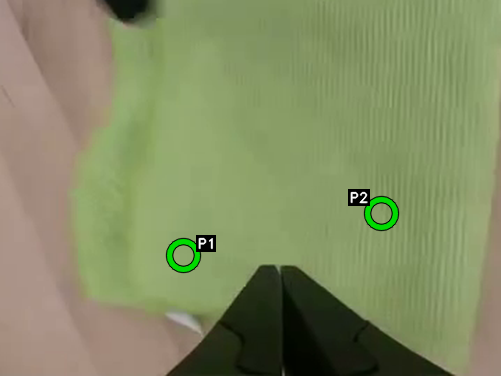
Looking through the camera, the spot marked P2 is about 18.0cm away.
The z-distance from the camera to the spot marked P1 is 20.7cm.
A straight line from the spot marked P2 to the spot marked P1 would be 9.0cm long.
